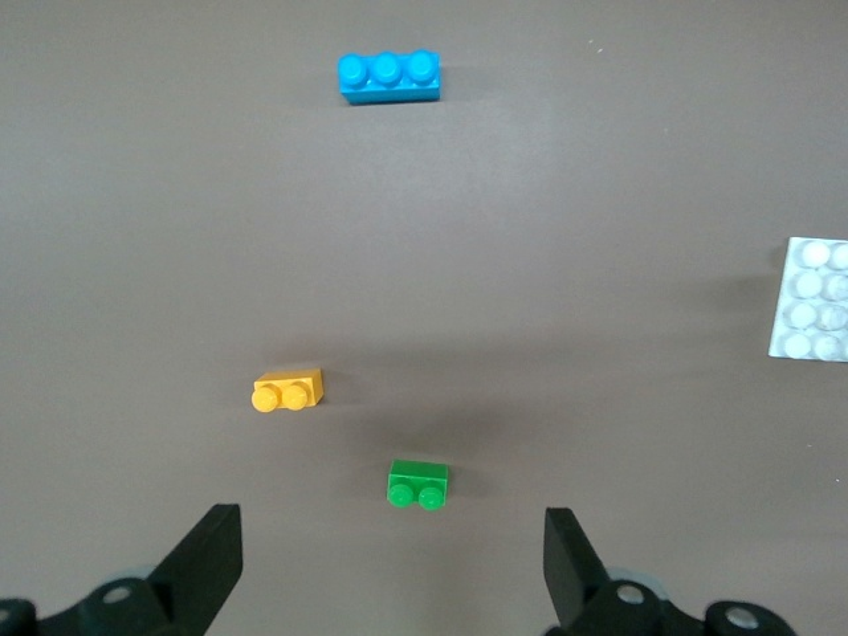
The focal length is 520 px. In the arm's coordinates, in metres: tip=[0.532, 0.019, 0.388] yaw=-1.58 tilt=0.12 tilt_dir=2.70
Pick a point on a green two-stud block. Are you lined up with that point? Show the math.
Green two-stud block: at (418, 484)
Going straight down, the gripper lands at: (436, 310)
Error right in the image ~ -0.020 m
Error up in the image ~ -0.179 m
Image right, in the arm's axes = (cos(yaw), sin(yaw)) = (cos(-1.58), sin(-1.58)) = (-0.009, -1.000)
Image up, in the arm's axes = (-sin(yaw), cos(yaw)) = (1.000, -0.009)
Move = error right * image right + error up * image up = -0.020 * (-0.009, -1.000) + (-0.179) * (1.000, -0.009) = (-0.179, 0.022) m
Goal = tip + move = (0.532, 0.019) + (-0.179, 0.022) = (0.353, 0.041) m
Distance to move = sqrt((-0.179)**2 + 0.022**2) = 0.180 m
Lined up (within 0.02 m)? 0.180 >= 0.02, so no
